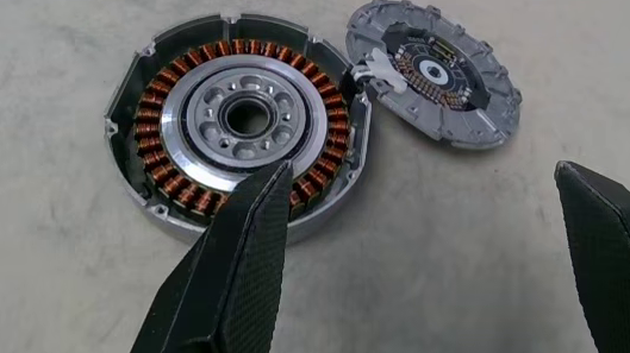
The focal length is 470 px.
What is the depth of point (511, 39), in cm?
24.6
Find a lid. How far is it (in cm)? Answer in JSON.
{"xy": [434, 75], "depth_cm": 20.5}
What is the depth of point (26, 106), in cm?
16.0
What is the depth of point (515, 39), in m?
0.246
